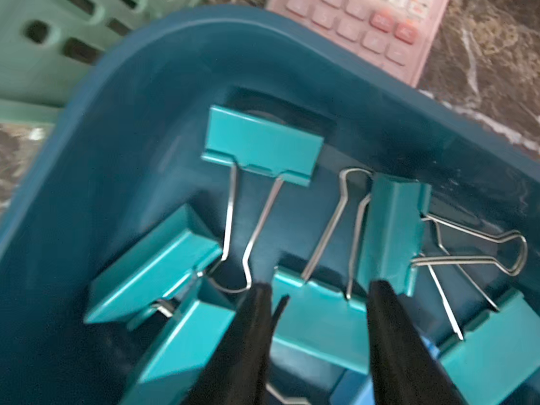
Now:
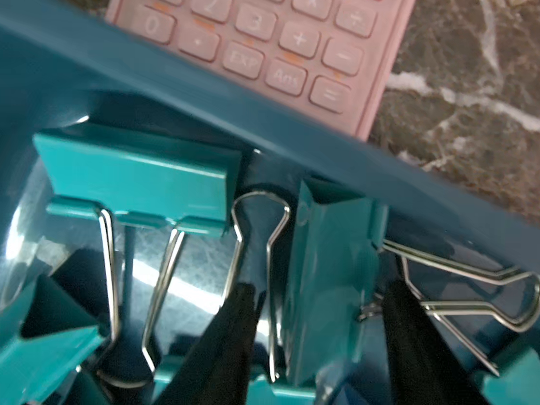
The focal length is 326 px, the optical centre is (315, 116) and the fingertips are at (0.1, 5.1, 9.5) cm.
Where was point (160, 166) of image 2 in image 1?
[283, 132]
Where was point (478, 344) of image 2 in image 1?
[485, 290]
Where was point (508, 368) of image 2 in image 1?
[505, 305]
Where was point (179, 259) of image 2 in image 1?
[275, 200]
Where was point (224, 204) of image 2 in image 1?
[313, 164]
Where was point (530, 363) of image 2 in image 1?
[519, 302]
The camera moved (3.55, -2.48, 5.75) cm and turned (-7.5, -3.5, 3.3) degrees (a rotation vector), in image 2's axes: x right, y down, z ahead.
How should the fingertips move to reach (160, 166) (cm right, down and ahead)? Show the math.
Match in image 1: (283, 132)
Lens distortion: small
Without the rotation = (283, 132) rotated by (7.5, 3.5, -3.3) degrees = (303, 91)
Disparity in x = 303 - 160 = 143 px
Pixels from centre = 303 - 315 = -12 px
Depth = (focal length * move right - pixels from centre * move ahead) / disparity = (326 * 3.55 - (-12) * 5.75) / 143 = (1157.3 - (-69)) / 143 = 1226.3 / 143 = 8.6 cm
Right of the camera = (x - centre x) * depth / focal length = (160 - 315) * 8.6 / 326 = -4.1 cm
Down from the camera = (y - centre y) * depth / focal length = (166 - 116) * 8.6 / 326 = 1.3 cm
From the fingertips = (right, down, depth) - fingertips = (-4.1, 1.3, 8.6) - (0.1, 5.1, 9.5) = (-4.2, -3.8, -0.9) cm
Would closing now pinch that exact spot? no
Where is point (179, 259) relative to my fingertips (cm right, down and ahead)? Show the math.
Match in image 1: (275, 200)
Lens distortion: small
Without the rotation = (275, 200) rotated by (7.5, 3.5, -3.3) degrees = (299, 157)
Disparity in x = 299 - 179 = 120 px
Pixels from centre = 299 - 315 = -16 px
Depth = (focal length * move right - pixels from centre * move ahead) / disparity = (326 * 3.55 - (-16) * 5.75) / 120 = (1157.3 - (-92)) / 120 = 1249.3 / 120 = 10.4 cm
Right of the camera ≈ -4.4 cm
Down from the camera ≈ 4.3 cm
From the fingertips = (right, down, depth) - fingertips = (-4.4, 4.3, 10.4) - (0.1, 5.1, 9.5) = (-4.5, -0.8, 0.9) cm
Would closing now pinch that exact spot? maybe
